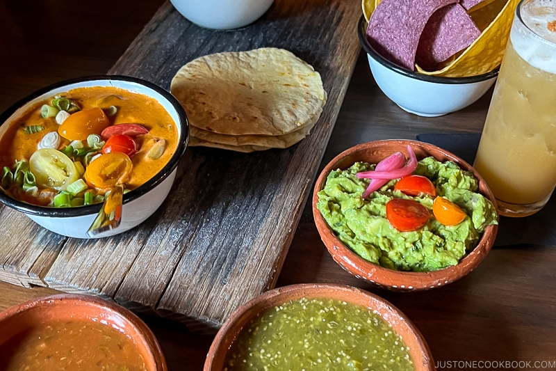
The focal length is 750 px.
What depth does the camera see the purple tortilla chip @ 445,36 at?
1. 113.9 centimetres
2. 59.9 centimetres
2. 59.9 centimetres
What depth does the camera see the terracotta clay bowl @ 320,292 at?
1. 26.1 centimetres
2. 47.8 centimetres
2. 47.8 centimetres
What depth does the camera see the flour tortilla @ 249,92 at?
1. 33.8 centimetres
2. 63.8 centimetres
2. 63.8 centimetres
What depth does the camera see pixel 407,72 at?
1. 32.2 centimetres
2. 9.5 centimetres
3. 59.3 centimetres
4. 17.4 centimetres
3. 59.3 centimetres
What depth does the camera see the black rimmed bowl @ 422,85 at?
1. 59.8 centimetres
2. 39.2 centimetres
1. 59.8 centimetres
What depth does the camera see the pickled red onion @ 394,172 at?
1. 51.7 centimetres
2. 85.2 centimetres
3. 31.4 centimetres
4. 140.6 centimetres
1. 51.7 centimetres
